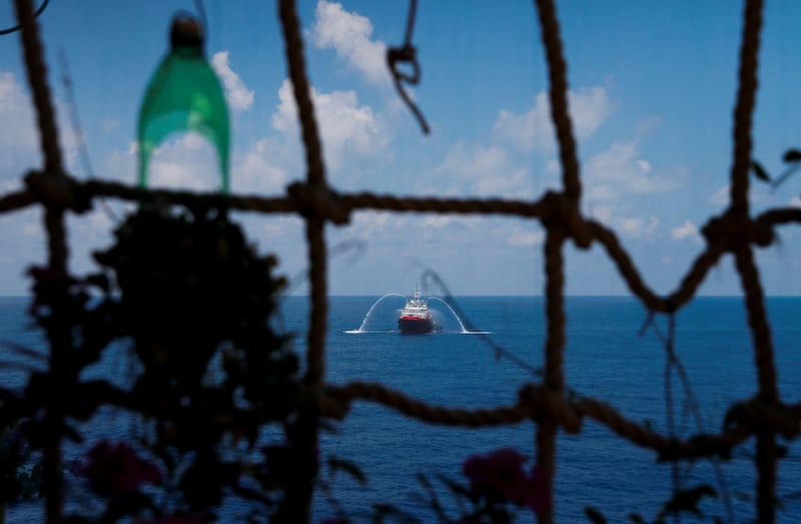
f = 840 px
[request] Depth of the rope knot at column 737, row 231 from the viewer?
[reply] The camera depth at the rope knot at column 737, row 231 is 81.3 cm.
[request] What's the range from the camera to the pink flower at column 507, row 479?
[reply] The camera sees the pink flower at column 507, row 479 at a depth of 79.6 cm.
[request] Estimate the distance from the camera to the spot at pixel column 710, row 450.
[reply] The z-distance from the camera to the spot at pixel column 710, row 450 is 82.7 cm.
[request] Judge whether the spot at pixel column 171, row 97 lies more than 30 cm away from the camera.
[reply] yep
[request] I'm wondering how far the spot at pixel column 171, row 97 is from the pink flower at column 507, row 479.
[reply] As the crow flies, the pink flower at column 507, row 479 to the spot at pixel column 171, row 97 is 47.7 cm.
